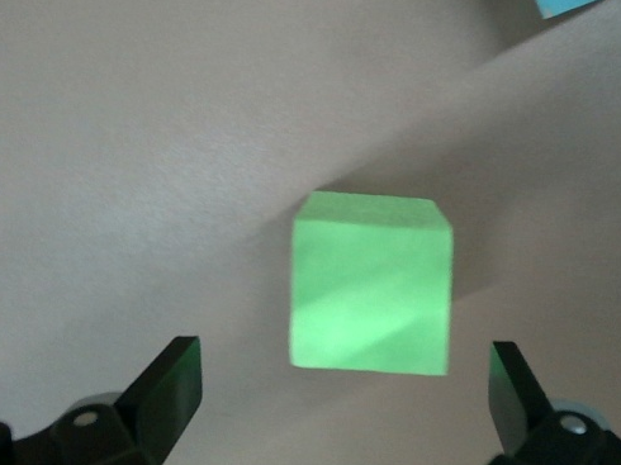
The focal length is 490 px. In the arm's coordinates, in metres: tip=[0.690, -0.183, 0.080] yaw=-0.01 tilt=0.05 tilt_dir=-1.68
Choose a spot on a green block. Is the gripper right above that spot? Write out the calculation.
Green block: at (370, 288)
Where the gripper would land: (350, 333)
Gap right in the image ≈ 0.009 m
Gap up in the image ≈ 0.018 m
Image right, in the arm's axes = (cos(yaw), sin(yaw)) = (cos(-0.01), sin(-0.01)) = (1.000, -0.010)
Image up, in the arm's axes = (-sin(yaw), cos(yaw)) = (0.010, 1.000)
Move = gap right × image right + gap up × image up = 0.009 × (1.000, -0.010) + 0.018 × (0.010, 1.000) = (0.009, 0.018) m
Goal = tip + move = (0.690, -0.183) + (0.009, 0.018) = (0.699, -0.165) m
Length of the move = √(0.009² + 0.018²) = 0.02012 m
Lined up (within 0.02 m)? 0.02012 ≥ 0.02, so no
